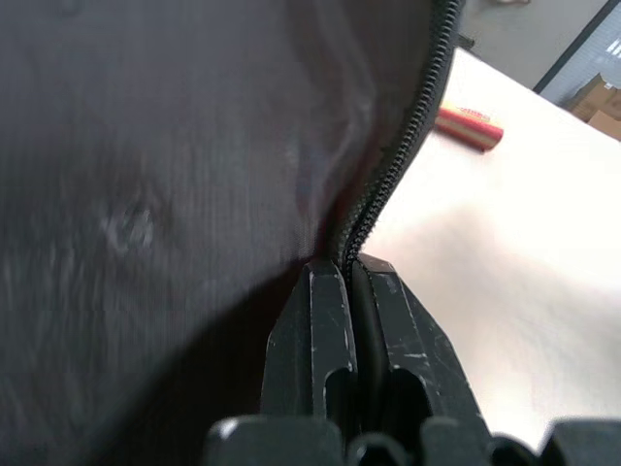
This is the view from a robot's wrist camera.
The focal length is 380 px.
Query: What's the distance from my viewpoint to pixel 560,285 in cm?
Result: 28.3
Query: Between pixel 550,349 and pixel 171,365, which is at greater depth?
Result: pixel 550,349
Query: Is distance camera to pixel 19,161 smaller than 6.1 cm? Write 1 for yes and 0 for no.
Result: 0
Query: In this picture, how far from the camera is pixel 557,317 in cm?
Result: 25.9
Query: is the camera less than 7 cm away from pixel 347,255
Write 1 for yes and 0 for no.
Result: 0
Query: I'd like the distance from the camera to pixel 552,385. Answer in cm.
Result: 21.7
